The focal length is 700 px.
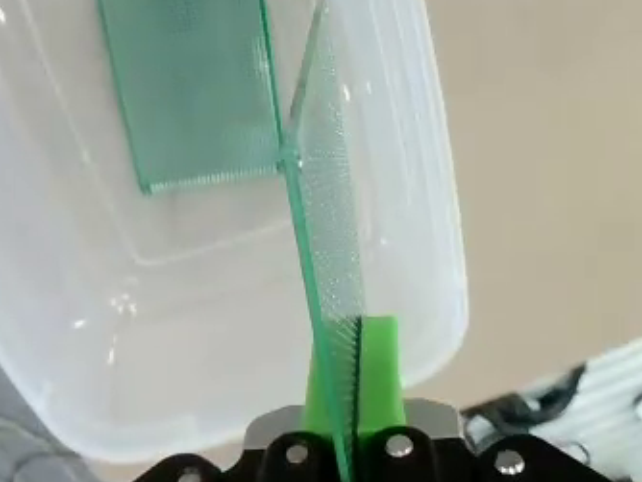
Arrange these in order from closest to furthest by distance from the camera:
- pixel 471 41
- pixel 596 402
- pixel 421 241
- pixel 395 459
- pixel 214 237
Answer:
pixel 395 459 → pixel 421 241 → pixel 471 41 → pixel 214 237 → pixel 596 402

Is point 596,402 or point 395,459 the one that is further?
point 596,402

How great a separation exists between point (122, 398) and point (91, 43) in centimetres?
18.2

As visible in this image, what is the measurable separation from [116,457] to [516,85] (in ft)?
0.979

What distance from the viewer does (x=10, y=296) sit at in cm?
30.7

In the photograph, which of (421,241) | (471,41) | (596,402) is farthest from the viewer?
(596,402)

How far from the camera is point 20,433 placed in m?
1.678

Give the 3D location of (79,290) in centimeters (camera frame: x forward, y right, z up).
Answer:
(39.5, -14.2, -3.1)

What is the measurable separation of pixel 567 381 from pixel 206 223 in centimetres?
48.8

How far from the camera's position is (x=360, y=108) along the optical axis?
1.202 ft

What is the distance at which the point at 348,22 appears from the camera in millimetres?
342

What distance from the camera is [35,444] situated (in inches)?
67.08

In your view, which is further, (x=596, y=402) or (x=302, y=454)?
(x=596, y=402)

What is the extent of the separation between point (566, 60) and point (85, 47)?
0.266m

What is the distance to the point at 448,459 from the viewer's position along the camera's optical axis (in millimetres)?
110

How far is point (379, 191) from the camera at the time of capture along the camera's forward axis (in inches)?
15.50

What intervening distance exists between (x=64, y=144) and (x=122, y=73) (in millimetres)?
51

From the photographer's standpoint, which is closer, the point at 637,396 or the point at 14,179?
the point at 14,179

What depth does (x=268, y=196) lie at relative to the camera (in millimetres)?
388

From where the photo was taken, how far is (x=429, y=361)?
1.098 ft

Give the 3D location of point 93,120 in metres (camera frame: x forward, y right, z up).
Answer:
(0.346, -0.118, 0.062)

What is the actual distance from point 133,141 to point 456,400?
304 mm

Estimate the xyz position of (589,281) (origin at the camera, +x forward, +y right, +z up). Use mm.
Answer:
(470, 189, -31)
